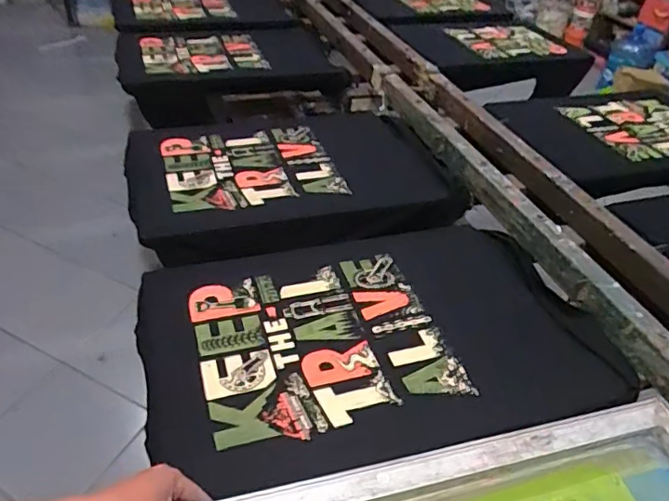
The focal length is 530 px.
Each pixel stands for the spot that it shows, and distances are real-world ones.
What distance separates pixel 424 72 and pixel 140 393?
1.354 m

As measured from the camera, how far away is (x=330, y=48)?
1.930m

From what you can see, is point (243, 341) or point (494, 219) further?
point (494, 219)

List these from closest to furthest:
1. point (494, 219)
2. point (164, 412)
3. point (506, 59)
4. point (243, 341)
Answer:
point (164, 412), point (243, 341), point (494, 219), point (506, 59)

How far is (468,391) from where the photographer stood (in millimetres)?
717

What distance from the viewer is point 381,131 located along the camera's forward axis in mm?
1277

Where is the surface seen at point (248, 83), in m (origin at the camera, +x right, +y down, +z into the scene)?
(-0.258, -0.502, 1.564)

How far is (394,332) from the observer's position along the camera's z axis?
2.598 feet

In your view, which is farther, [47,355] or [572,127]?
[47,355]

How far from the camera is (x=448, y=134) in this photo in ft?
3.929

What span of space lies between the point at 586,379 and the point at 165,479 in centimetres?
70.5

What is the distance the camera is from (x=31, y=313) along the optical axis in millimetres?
1970

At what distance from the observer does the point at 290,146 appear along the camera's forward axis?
3.883 ft

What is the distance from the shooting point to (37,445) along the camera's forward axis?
166.9 cm

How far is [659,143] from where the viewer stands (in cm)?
135.3

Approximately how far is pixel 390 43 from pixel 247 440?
1638mm

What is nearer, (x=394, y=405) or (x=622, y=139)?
(x=394, y=405)

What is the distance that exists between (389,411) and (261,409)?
0.163m

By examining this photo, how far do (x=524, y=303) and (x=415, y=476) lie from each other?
0.534 meters

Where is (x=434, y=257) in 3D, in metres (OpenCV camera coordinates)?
(0.183, 0.012, 0.981)

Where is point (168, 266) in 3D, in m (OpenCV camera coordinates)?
(-0.280, 0.027, 0.877)

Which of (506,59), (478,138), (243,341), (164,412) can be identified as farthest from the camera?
(506,59)

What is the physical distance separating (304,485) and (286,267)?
396 millimetres
